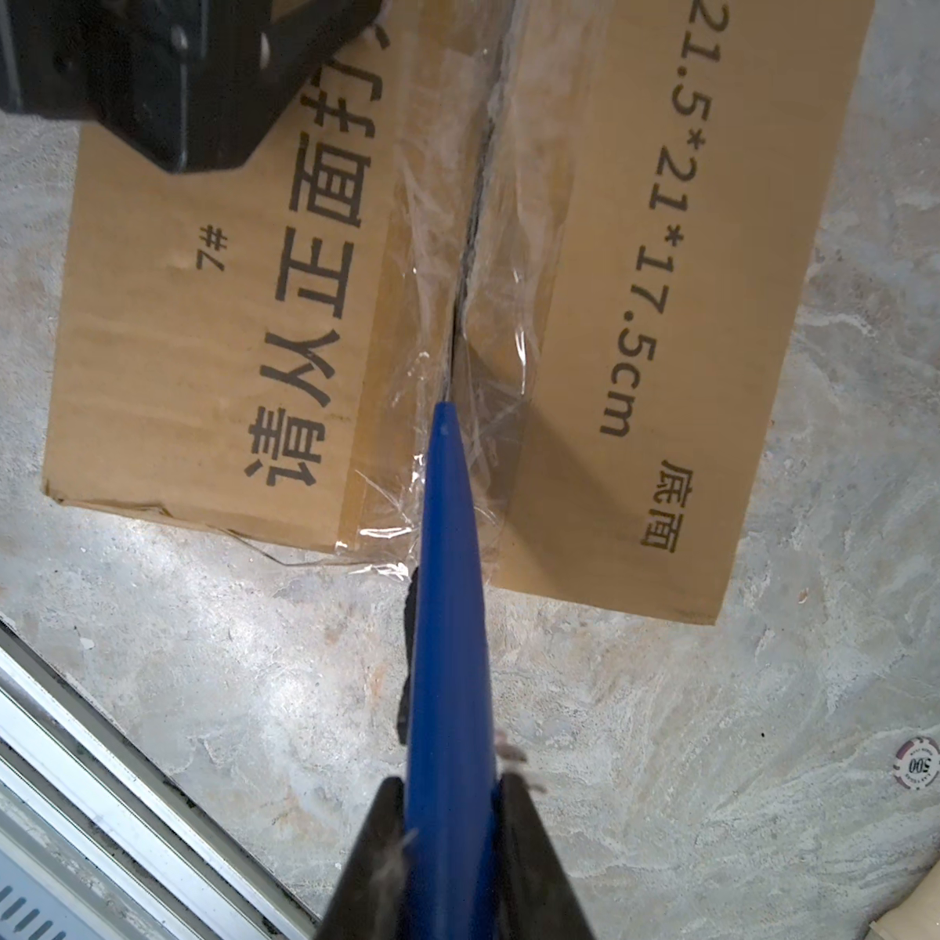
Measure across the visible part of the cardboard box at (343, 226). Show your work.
True size ~ 20.6 cm
Edge pixels: (78, 174), (793, 315)
Size in pixels = sqrt((793 - 78)**2 + (315 - 174)**2) = 729 px
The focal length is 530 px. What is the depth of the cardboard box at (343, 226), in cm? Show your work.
Depth = focal length * true size / size in pixels = 530 * 20.6 / 729 = 15.0 cm
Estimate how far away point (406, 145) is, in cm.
14.9
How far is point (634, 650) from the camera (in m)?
0.375
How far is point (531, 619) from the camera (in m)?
0.363
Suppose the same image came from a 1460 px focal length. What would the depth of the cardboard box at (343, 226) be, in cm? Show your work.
Depth = focal length * true size / size in pixels = 1460 * 20.6 / 729 = 41.3 cm
